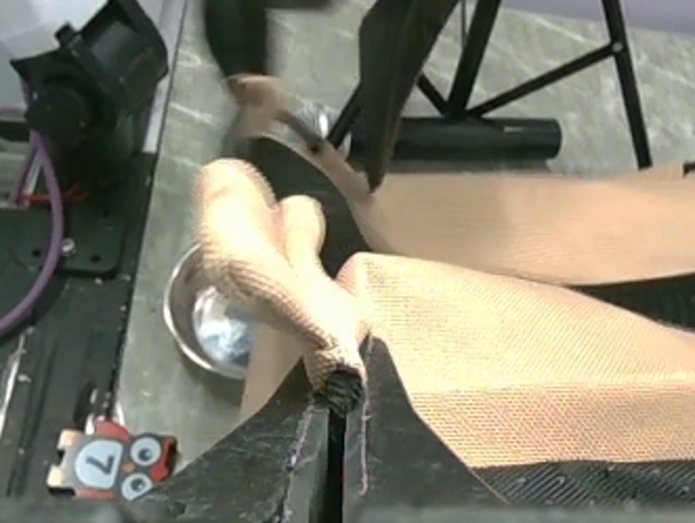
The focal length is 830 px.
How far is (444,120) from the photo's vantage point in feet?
2.240

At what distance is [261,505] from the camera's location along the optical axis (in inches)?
3.05

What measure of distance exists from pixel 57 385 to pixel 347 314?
0.468 metres

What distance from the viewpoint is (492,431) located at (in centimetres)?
14.5

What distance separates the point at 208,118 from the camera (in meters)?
0.687

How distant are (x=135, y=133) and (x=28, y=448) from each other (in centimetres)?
24.4

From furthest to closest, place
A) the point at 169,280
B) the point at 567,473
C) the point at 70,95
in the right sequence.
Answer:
the point at 169,280, the point at 70,95, the point at 567,473

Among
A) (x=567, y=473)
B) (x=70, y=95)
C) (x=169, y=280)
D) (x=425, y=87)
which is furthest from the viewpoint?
(x=425, y=87)

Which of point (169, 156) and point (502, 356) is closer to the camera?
point (502, 356)

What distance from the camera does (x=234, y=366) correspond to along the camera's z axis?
562 millimetres

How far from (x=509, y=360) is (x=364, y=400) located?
0.166 feet

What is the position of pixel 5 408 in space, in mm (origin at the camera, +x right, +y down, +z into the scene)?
(-215, 93, 528)

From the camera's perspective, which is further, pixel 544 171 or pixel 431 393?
pixel 544 171

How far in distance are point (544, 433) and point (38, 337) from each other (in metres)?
0.479

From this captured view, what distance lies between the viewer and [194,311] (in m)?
0.584

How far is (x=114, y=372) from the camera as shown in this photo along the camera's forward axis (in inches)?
21.89

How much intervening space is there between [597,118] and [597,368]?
0.645 m

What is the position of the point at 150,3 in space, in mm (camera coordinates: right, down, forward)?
(-176, -231, 745)

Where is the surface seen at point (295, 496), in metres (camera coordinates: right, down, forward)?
(-0.005, 0.023, 0.082)

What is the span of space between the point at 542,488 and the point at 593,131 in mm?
655

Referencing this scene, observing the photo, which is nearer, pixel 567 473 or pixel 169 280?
pixel 567 473

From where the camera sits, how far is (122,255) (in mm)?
602

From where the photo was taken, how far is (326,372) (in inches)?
4.83
